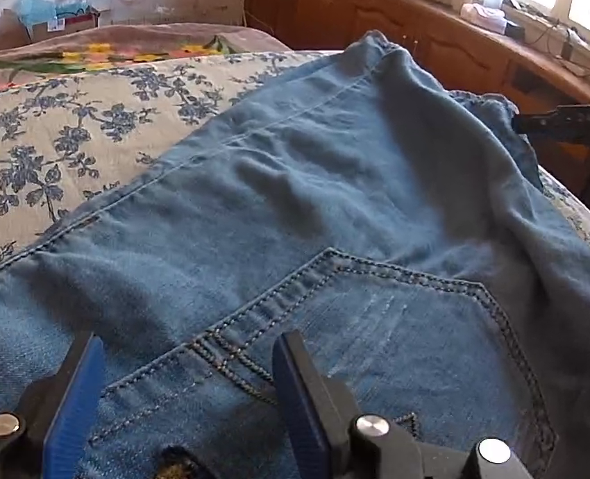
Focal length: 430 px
Measured from the camera, the farther of the point at 312,36 and the point at 502,367 is the point at 312,36.
The point at 312,36 lies at a distance from the point at 502,367 of about 194.0 centimeters.
The camera's distance to the point at 24,1 is greater than its distance to the point at 118,471 by 132.9 centimeters.
Seen from the camera, the point at 146,46 lies at a depth of 118.1 centimeters.
